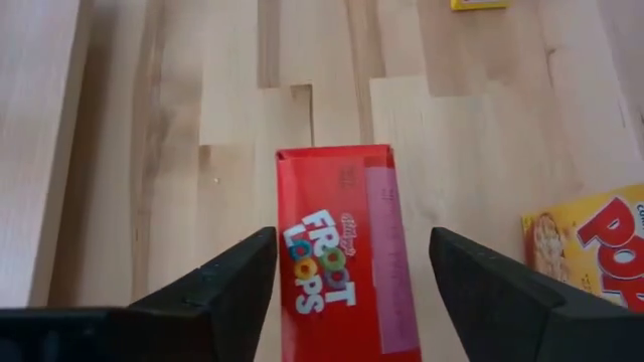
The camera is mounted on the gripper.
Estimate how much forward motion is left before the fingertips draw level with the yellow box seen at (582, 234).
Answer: ~44 mm
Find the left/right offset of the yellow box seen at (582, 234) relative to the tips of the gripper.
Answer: 115 mm to the right
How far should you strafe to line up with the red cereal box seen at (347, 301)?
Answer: 3 mm to the left
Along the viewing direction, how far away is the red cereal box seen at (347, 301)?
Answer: ~94 mm
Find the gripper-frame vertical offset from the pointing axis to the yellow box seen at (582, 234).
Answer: 22 mm down
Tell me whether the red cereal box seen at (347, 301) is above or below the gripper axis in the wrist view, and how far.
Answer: 8 mm down
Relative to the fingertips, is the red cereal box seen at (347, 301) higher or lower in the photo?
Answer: lower
